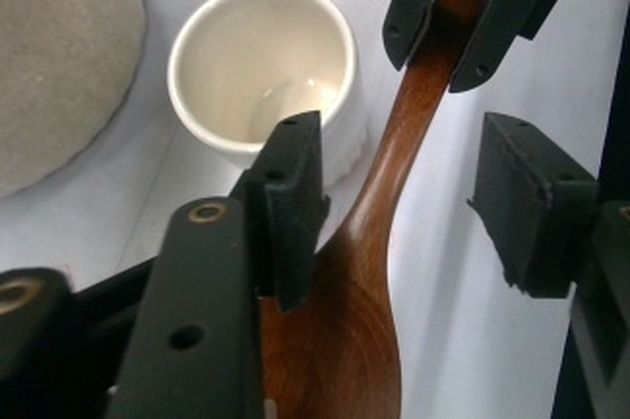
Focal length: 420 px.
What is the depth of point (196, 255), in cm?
6.7
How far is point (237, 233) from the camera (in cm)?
7.2
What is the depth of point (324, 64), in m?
0.184
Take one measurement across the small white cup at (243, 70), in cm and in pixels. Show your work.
Real size ≈ 6.3 cm
Edges: (172, 56), (356, 94)
Size in pixels = √((356 - 172)² + (94 - 56)²) = 188 px
